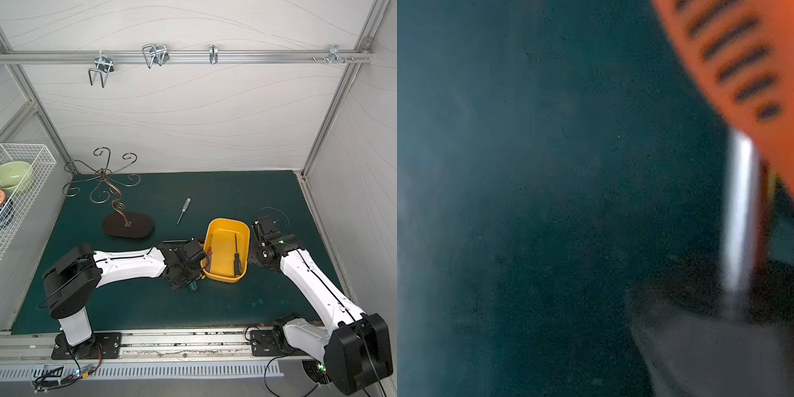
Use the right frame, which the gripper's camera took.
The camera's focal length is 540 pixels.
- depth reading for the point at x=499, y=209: 76 mm
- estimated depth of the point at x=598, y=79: 72 mm
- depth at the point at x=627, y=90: 73 mm
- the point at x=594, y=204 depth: 76 mm
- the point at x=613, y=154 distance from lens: 75 mm
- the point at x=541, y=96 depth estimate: 73 mm
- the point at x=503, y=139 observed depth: 73 mm
